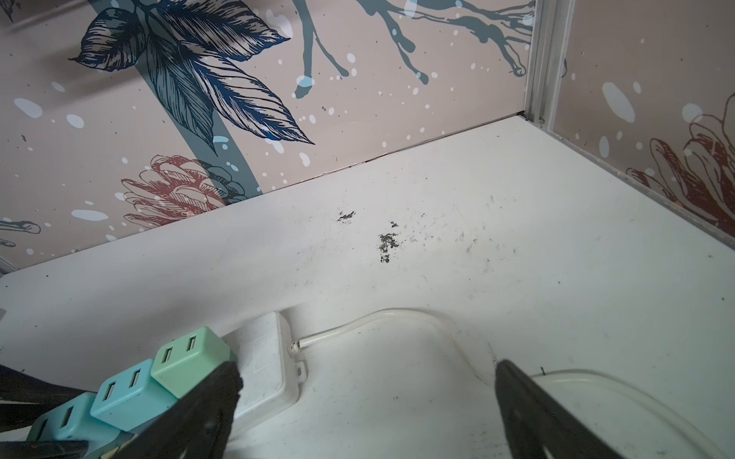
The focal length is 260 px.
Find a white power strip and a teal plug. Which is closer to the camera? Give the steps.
White power strip: at (271, 375), depth ≈ 21.3 cm
Teal plug: at (67, 423), depth ≈ 17.7 cm
Depths: 17.7 < 21.3
Closer to the camera: teal plug
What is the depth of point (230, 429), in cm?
8.9
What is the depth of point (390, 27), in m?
0.415
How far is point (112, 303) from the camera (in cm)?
38.6
